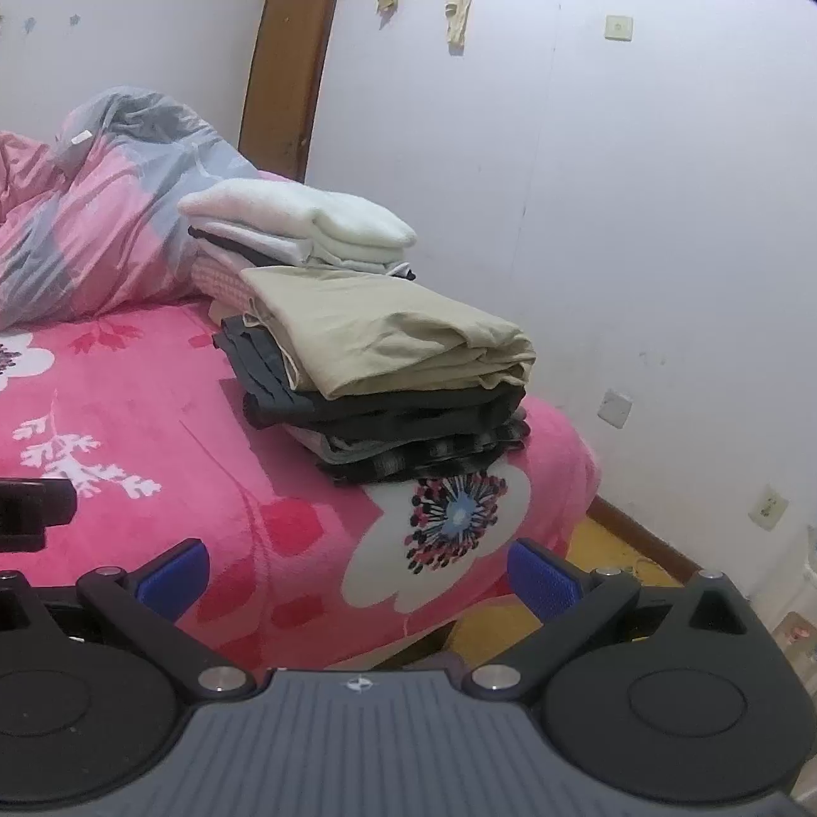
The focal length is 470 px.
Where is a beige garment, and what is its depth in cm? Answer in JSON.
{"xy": [351, 333], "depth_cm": 33.2}
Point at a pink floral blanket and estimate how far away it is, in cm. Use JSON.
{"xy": [124, 404], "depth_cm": 43.6}
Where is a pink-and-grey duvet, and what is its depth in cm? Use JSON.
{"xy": [37, 330], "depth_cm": 57.9}
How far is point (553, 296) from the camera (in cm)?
121.2
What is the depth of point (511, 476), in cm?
48.0
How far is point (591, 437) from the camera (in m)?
1.221
